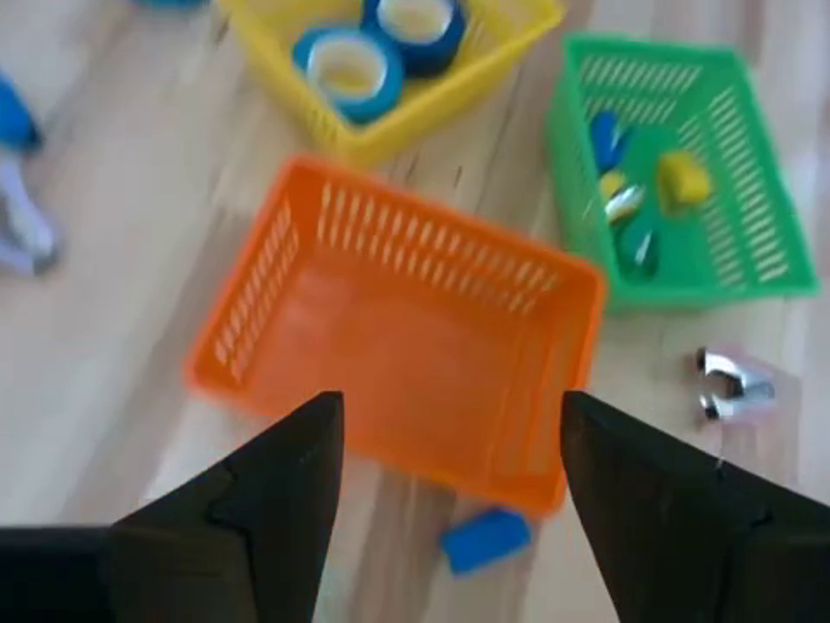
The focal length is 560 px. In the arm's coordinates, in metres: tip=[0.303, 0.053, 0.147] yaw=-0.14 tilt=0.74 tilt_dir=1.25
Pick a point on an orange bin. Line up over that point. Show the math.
Orange bin: pixel (391, 303)
Where the gripper would land: (371, 485)
Error right in the picture ≈ 0.009 m
Error up in the picture ≈ 0.090 m
Picture right, in the arm's axes = (cos(yaw), sin(yaw)) = (cos(-0.14), sin(-0.14)) = (0.990, -0.140)
Picture up, in the arm's axes = (-sin(yaw), cos(yaw)) = (0.140, 0.990)
Move = error right × picture right + error up × picture up = 0.009 × (0.990, -0.140) + 0.090 × (0.140, 0.990) = (0.022, 0.088) m
Target = tip + move = (0.303, 0.053) + (0.022, 0.088) = (0.325, 0.141) m
Length of the move = √(0.022² + 0.088²) = 0.091 m
Lined up before moving (within 0.02 m)? 0.091 ≥ 0.02, so no
